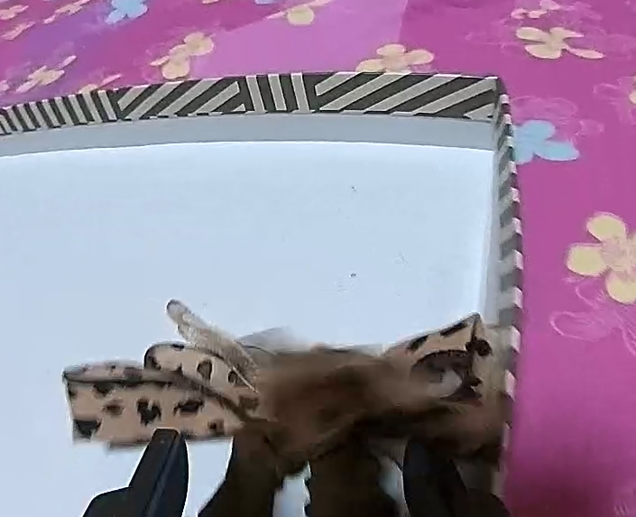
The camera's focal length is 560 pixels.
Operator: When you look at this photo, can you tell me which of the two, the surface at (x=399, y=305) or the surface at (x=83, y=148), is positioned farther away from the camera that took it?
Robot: the surface at (x=83, y=148)
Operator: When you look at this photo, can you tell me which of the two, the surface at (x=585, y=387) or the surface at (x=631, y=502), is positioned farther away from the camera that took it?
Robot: the surface at (x=585, y=387)
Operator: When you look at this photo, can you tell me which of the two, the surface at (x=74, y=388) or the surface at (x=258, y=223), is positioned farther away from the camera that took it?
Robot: the surface at (x=258, y=223)
